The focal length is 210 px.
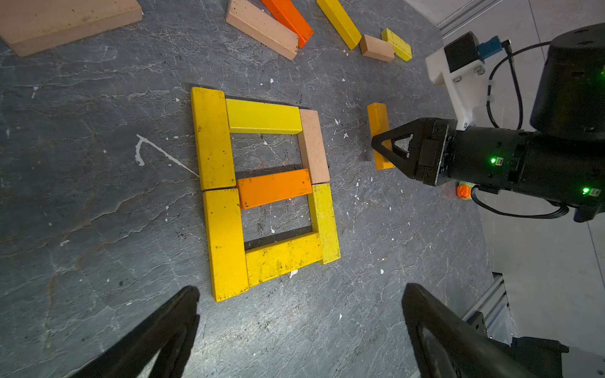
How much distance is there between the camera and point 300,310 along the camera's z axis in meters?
0.235

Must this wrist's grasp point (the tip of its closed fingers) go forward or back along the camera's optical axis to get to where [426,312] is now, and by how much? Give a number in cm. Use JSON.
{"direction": "back", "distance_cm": 1.8}

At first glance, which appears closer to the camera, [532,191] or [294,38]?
[532,191]

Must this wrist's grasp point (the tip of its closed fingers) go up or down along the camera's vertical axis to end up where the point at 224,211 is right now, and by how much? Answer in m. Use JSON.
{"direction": "up", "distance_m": 0.024}

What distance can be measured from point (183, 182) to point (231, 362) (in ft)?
0.517

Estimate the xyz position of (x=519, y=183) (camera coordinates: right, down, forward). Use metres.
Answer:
(0.203, 0.003, 0.196)

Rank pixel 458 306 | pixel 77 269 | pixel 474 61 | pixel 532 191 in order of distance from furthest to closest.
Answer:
pixel 458 306 → pixel 474 61 → pixel 532 191 → pixel 77 269

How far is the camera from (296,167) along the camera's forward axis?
262 millimetres

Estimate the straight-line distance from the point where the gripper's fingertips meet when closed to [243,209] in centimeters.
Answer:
12.7

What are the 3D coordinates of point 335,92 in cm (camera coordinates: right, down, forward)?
(5.3, -12.7, 32.5)

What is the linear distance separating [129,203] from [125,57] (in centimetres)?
11.7

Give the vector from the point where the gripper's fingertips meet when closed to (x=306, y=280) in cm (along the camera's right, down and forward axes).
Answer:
(0.6, 5.8, 15.1)

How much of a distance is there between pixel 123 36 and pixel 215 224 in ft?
0.563

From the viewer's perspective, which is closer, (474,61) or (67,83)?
(67,83)

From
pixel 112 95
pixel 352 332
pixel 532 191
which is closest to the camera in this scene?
pixel 112 95

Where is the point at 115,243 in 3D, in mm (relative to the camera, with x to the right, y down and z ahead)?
(-140, 45, 159)

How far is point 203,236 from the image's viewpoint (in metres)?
0.193

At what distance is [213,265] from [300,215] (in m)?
0.109

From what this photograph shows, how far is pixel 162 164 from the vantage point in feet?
0.602

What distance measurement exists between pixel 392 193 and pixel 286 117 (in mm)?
230

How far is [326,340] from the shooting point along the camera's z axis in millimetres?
247

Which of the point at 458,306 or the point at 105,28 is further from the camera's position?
the point at 458,306

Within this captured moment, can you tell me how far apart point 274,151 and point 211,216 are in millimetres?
100

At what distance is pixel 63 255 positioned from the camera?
5.65 inches

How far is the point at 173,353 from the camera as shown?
8.2 cm

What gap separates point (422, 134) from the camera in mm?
239

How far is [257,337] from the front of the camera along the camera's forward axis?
206mm
